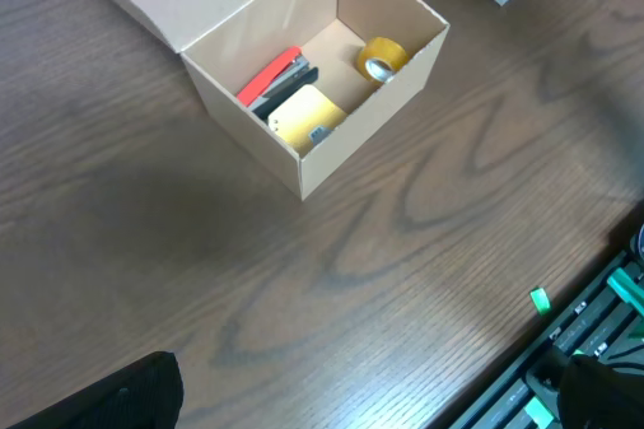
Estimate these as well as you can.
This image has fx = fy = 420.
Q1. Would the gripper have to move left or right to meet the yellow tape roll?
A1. right

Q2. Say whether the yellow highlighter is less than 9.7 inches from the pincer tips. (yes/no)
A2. no

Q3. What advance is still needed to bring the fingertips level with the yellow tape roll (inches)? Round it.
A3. 15

